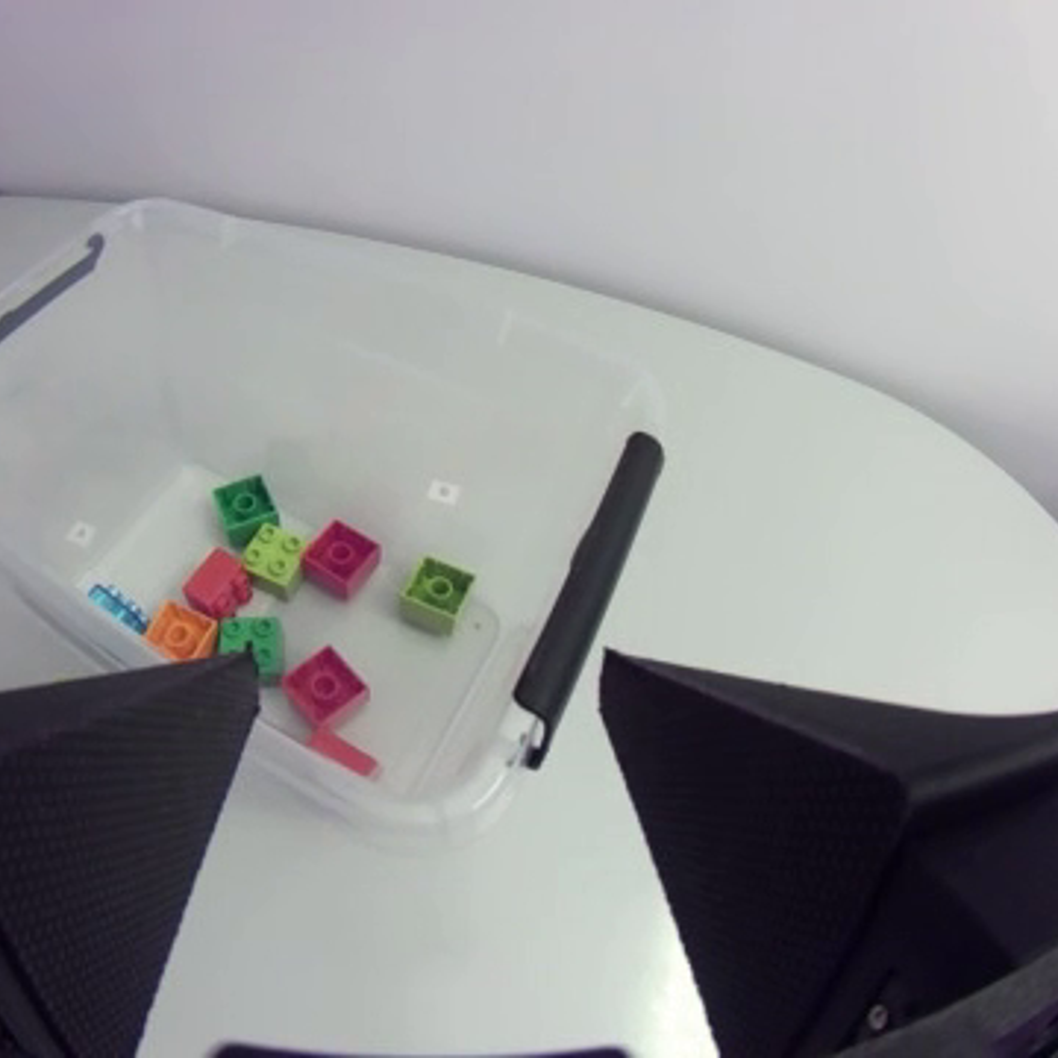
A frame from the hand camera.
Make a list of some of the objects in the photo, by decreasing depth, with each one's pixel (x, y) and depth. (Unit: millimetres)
green toy block: [245, 506]; 383 mm
red toy block: [342, 559]; 371 mm
green toy block: [274, 556]; 357 mm
green toy block: [433, 595]; 350 mm
red toy block: [218, 586]; 333 mm
green toy block: [260, 636]; 327 mm
red toy block: [177, 630]; 326 mm
red toy block: [324, 689]; 318 mm

